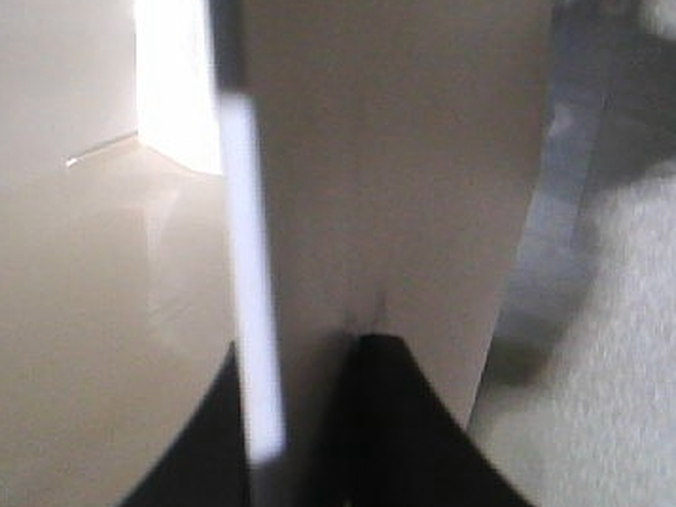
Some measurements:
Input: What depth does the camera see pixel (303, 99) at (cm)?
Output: The depth is 9.4 centimeters.
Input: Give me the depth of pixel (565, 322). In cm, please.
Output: The camera is 69.7 centimeters from pixel (565, 322).
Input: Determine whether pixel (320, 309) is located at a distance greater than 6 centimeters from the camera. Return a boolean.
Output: True
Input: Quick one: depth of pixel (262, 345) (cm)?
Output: Maybe 9.1 centimeters.
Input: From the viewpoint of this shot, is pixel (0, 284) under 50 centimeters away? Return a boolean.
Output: True
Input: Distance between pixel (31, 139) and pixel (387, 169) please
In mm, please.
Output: Just about 390 millimeters.
